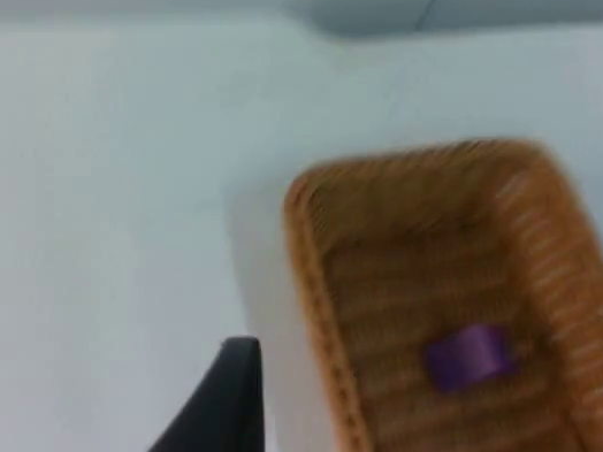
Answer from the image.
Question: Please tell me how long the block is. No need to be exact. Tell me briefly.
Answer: Somewhere around 5 cm.

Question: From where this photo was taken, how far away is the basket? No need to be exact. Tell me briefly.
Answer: About 48 cm from the camera.

